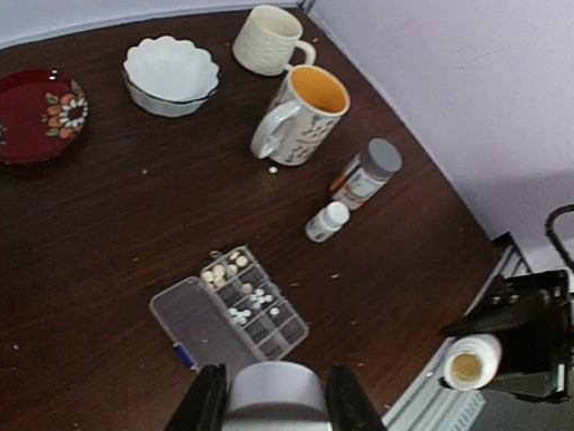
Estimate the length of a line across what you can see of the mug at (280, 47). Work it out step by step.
True size ~ 12.9 cm
Edge pixels: (243, 27), (312, 64)
Size in pixels = sqrt((312 - 243)**2 + (64 - 27)**2) = 78 px
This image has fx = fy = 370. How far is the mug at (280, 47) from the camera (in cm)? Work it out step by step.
Distance from the camera = focal length * true size / size in pixels = 370 * 12.9 / 78 = 61.2 cm
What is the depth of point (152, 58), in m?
0.505
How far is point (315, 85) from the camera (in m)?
0.492
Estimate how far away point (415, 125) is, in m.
0.776
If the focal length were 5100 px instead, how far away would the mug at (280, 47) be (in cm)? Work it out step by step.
Distance from the camera = focal length * true size / size in pixels = 5100 * 12.9 / 78 = 843.5 cm
